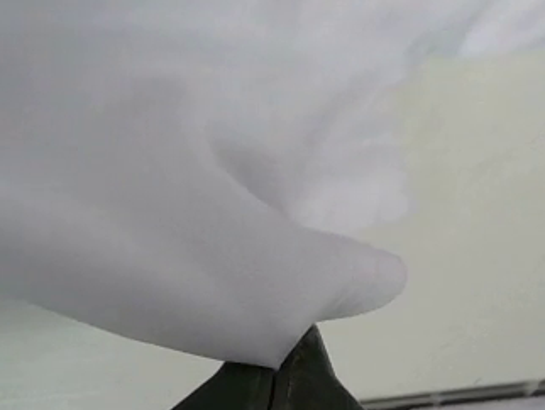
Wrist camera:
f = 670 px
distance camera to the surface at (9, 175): 19.7 cm
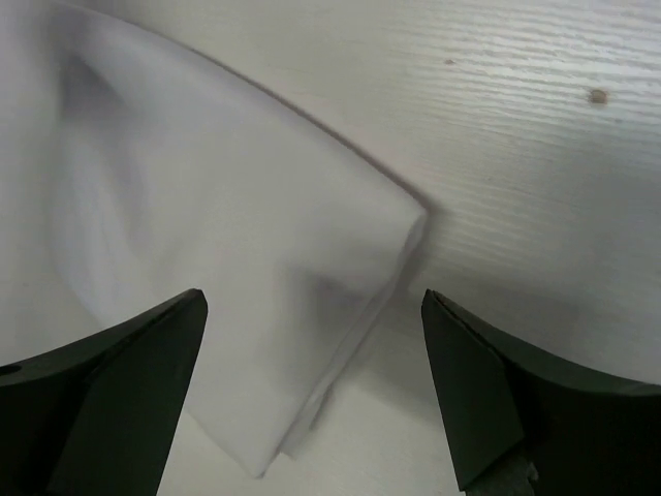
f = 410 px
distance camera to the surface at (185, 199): 26.5 cm
